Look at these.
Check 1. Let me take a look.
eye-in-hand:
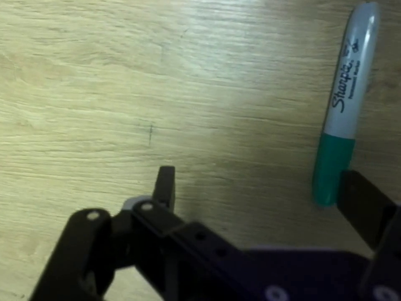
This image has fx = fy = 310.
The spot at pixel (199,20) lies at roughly 8.6 inches from the camera.
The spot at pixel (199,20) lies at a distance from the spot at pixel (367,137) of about 5.8 inches.
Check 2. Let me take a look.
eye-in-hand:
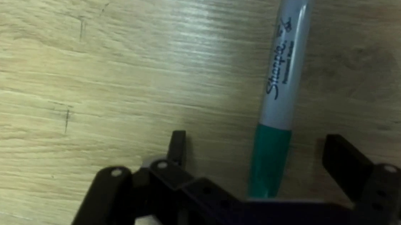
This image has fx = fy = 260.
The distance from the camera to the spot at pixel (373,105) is 6.4 inches.
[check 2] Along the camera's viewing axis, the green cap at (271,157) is 5.9 inches out.
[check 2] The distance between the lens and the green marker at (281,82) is 5.7 inches.
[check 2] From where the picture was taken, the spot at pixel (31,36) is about 6.9 inches away.
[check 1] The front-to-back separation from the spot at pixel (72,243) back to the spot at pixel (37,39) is 5.5 inches.
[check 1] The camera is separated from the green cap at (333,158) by 8.2 inches.
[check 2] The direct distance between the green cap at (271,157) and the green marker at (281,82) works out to 1.7 inches.
